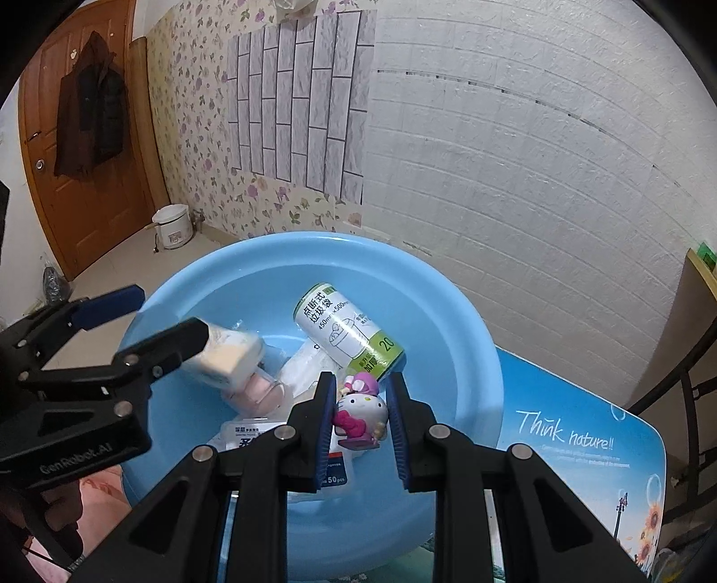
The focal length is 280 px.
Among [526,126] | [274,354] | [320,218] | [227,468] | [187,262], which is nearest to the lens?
[227,468]

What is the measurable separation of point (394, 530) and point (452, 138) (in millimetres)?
678

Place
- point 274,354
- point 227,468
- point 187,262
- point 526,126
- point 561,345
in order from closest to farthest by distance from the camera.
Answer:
1. point 227,468
2. point 274,354
3. point 526,126
4. point 561,345
5. point 187,262

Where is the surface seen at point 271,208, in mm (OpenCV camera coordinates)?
(-349, -397, 1008)

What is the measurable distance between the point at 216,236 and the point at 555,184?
155.7 centimetres

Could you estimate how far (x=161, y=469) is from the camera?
0.104m

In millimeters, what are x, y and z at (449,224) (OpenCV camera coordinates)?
(234, -218, 660)

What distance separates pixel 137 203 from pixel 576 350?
2.555 m

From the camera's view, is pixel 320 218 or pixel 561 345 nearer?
pixel 561 345

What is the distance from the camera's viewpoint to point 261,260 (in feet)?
0.784

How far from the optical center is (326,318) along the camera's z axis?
0.222 metres

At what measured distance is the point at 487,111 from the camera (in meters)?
0.432

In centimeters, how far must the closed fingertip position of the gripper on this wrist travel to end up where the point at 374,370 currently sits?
8.0

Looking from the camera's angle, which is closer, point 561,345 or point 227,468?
point 227,468

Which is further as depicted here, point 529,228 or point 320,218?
point 320,218

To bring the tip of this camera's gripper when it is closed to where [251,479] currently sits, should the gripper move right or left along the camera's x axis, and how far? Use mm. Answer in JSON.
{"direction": "left", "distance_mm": 29}

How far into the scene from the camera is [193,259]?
128.1cm

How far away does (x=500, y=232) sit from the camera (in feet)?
1.943

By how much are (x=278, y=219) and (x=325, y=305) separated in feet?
3.026

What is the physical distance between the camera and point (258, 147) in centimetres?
84.3

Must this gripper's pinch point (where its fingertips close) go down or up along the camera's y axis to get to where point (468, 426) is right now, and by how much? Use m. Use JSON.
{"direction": "down", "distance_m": 0.028}

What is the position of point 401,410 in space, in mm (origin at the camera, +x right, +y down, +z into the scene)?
(15, 36, 92)

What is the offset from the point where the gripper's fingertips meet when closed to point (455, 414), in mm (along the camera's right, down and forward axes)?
(58, 29, 24)

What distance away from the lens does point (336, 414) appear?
0.344 ft

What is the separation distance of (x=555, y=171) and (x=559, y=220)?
11.6cm

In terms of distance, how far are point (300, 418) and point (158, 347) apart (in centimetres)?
7.0

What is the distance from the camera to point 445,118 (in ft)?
1.619
